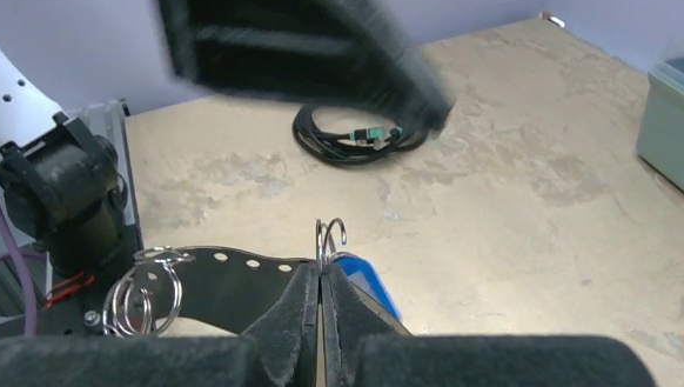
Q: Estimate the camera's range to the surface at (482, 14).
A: The surface at (482, 14) sits 0.863 meters from the camera.
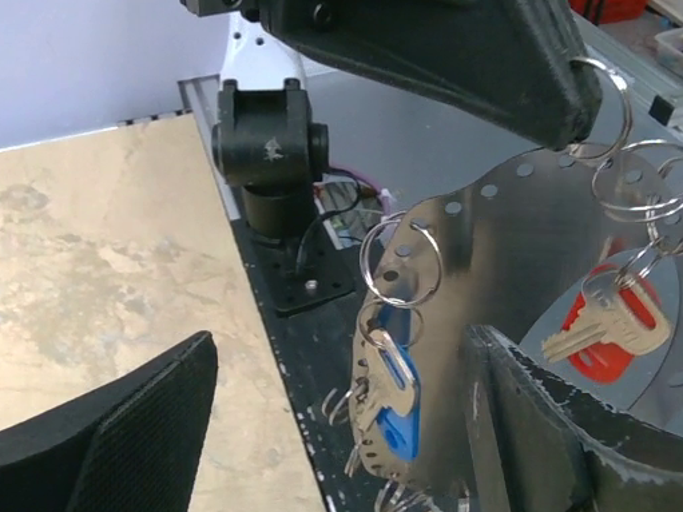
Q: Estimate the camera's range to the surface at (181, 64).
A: The surface at (181, 64) sits 0.707 meters from the camera.
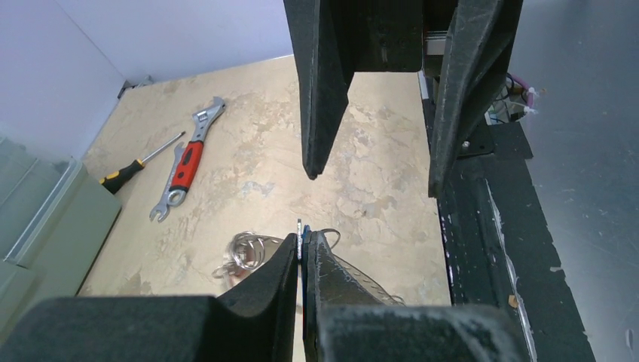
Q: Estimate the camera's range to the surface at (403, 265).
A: The surface at (403, 265) sits 0.386 meters from the camera.
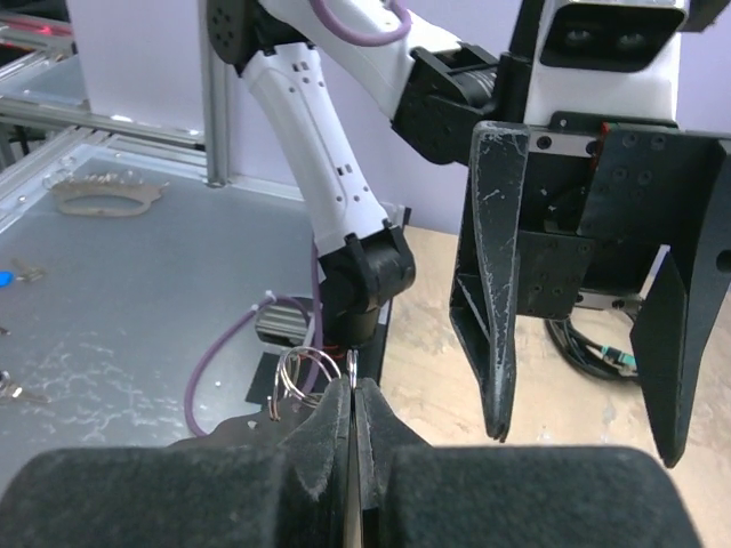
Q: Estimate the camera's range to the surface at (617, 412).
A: The surface at (617, 412) sits 0.557 meters from the camera.
